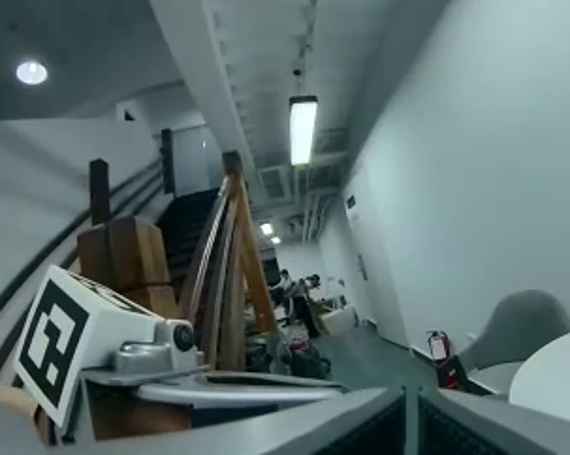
**Camera distance of the spot at pixel column 305, row 125? Tell me briefly.**
Roughly 2.40 m from the viewpoint.

**I'd like the distance from the camera to the spot at pixel column 429, row 371. Tell me briefly.**
The depth is 2.06 m.

**Camera-to-spot at pixel column 266, row 156 range? Tell me briefly.**
The depth is 3.65 m.

**Of the two, the spot at pixel column 356, row 143 and the spot at pixel column 538, row 307, which one is farther back? Tell me briefly.**
The spot at pixel column 356, row 143.

**Q: distance between the spot at pixel column 266, row 156 and the spot at pixel column 456, row 113? Tell me briefly.**
Approximately 2.71 m.

**What is the depth value of the spot at pixel column 365, row 239? Tell me briefly.**
About 3.18 m from the camera.

**If I'm looking through this camera, how far away is the spot at pixel column 456, row 113? Tell me briefly.**
Its depth is about 1.16 m.

**I want to know how far the spot at pixel column 356, row 143 is from the spot at pixel column 365, row 239. Tell me briefly.**
Somewhere around 1.08 m.

